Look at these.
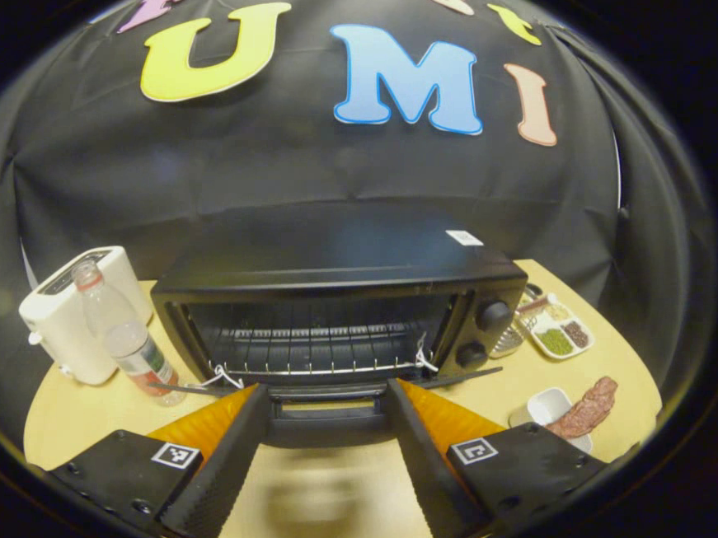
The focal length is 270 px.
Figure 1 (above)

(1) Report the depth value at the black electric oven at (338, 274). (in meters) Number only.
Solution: 0.200
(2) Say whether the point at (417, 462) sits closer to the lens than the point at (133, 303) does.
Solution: Yes
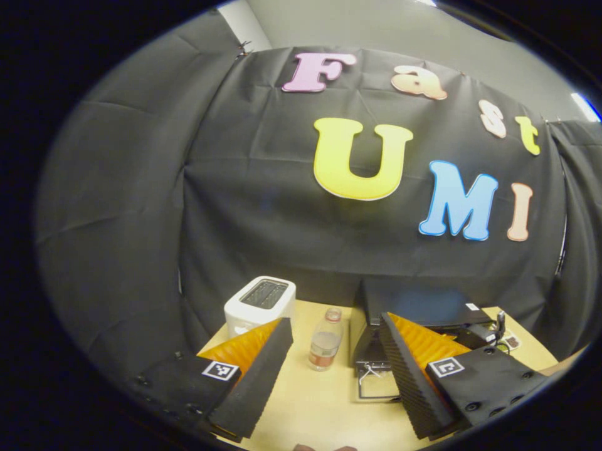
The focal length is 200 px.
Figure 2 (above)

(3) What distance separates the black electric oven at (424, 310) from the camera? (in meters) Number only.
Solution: 0.369
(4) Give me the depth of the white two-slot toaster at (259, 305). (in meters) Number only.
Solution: 0.436
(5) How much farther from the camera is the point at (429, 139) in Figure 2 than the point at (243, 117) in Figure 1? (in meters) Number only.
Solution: 0.186
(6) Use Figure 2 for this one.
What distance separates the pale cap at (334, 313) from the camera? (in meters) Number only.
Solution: 0.349
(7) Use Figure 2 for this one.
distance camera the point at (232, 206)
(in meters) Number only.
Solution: 0.726
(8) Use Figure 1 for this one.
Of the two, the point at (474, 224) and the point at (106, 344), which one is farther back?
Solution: point at (474, 224)
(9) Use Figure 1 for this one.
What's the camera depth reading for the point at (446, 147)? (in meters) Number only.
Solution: 0.494
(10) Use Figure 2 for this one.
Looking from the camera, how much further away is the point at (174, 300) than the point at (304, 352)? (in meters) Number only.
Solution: 0.244
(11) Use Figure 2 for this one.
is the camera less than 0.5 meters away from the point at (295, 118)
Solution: No
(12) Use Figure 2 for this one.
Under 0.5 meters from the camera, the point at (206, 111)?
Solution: No
